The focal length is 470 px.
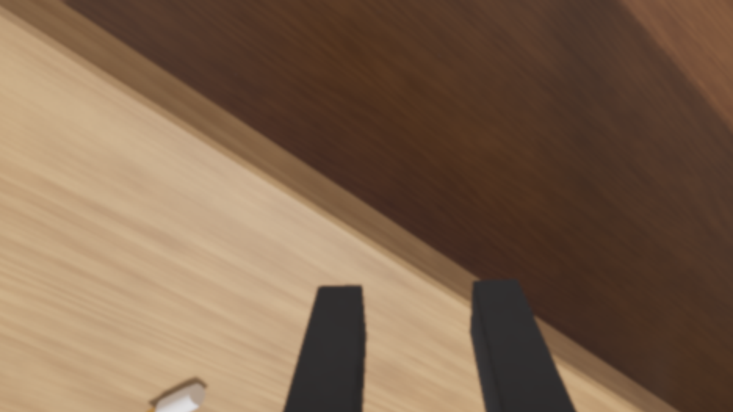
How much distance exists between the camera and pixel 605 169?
89.3cm

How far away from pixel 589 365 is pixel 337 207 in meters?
0.19

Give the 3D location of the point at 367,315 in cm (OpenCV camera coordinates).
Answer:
(0.1, 5.5, 24.0)

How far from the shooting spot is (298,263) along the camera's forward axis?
8.70 inches

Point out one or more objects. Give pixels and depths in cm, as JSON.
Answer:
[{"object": "plug", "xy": [174, 406], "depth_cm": 26.4}]

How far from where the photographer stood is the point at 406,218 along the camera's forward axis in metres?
0.96

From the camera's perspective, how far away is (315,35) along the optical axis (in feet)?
2.48

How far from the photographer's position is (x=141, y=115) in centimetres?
18.0

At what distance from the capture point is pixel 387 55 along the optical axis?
774mm

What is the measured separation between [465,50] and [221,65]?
1.343 feet

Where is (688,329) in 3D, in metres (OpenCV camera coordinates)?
(0.806, 0.310, 1.151)

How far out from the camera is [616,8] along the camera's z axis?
2.371 ft

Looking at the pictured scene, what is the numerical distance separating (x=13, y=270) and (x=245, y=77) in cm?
62.8

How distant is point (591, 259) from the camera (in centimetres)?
102.3
